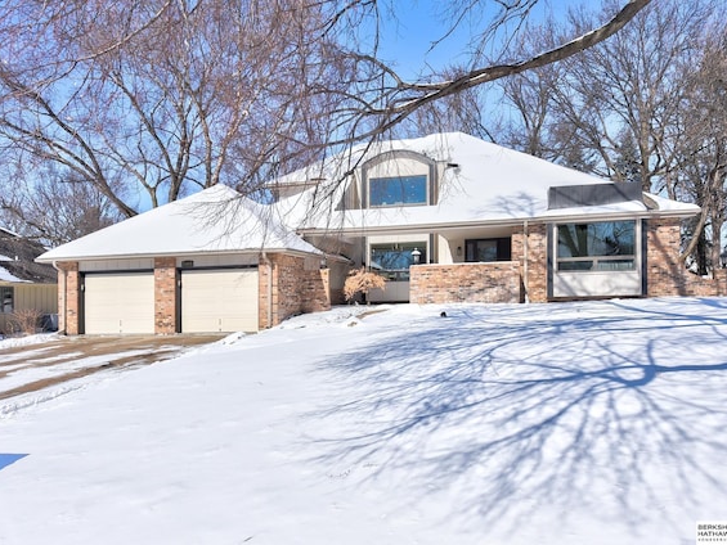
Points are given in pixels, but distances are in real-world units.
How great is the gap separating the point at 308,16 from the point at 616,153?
81.7 feet

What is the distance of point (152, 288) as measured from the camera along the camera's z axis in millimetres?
14042

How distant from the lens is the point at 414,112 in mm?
5382

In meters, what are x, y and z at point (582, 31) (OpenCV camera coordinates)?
(8.55, -9.42, 17.25)

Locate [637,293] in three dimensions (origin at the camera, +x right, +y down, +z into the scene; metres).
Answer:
(8.08, 0.63, 12.96)

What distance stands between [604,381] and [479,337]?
2.81m

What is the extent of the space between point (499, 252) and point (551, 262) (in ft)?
9.49

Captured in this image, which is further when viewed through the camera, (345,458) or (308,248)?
(308,248)

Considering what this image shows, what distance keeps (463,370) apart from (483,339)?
1.58m

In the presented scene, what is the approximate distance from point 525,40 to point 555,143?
2194 cm

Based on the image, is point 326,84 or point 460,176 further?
point 460,176

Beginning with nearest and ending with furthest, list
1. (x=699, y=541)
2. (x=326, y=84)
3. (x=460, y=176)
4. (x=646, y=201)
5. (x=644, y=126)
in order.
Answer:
(x=699, y=541) → (x=326, y=84) → (x=646, y=201) → (x=460, y=176) → (x=644, y=126)

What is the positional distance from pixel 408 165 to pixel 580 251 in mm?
6810

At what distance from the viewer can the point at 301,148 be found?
4.79 metres

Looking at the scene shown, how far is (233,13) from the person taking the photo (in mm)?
3572

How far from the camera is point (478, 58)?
15.5ft

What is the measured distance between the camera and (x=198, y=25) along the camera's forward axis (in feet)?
11.6

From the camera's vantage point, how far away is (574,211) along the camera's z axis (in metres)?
13.2

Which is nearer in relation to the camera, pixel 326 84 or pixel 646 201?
pixel 326 84

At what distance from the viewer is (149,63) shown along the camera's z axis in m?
3.85

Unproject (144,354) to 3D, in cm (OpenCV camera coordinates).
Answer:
(-475, 178, 989)

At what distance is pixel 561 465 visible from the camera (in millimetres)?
2885

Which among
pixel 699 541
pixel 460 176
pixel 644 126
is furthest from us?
pixel 644 126
